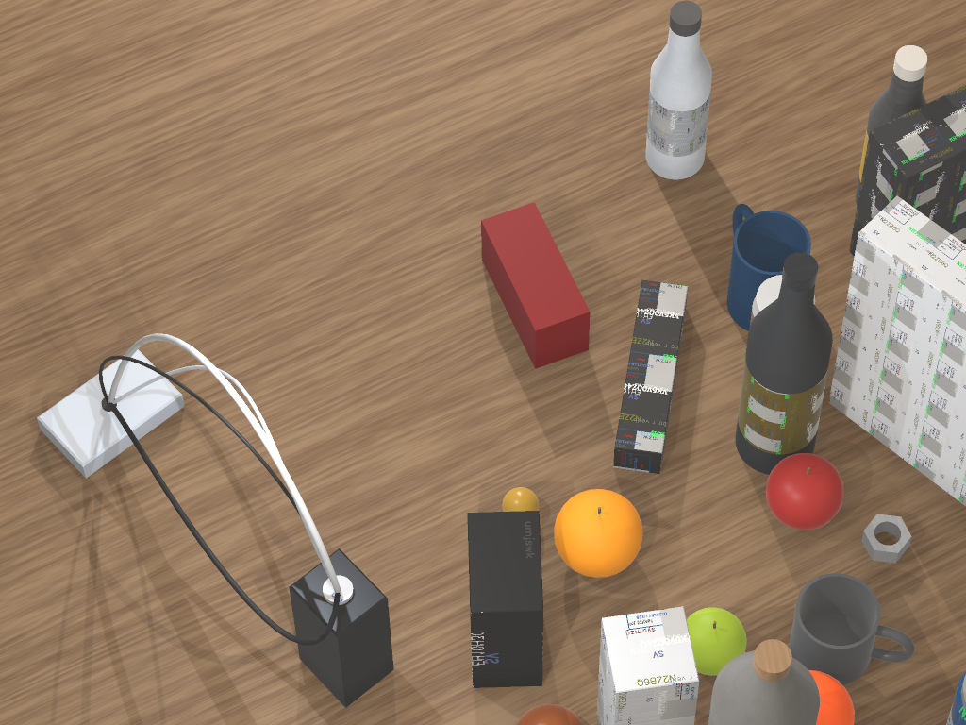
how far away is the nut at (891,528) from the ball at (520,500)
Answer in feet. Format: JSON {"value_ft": 1.1}
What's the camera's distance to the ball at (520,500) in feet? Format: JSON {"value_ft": 8.9}
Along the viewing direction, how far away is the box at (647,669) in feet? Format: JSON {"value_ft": 8.0}
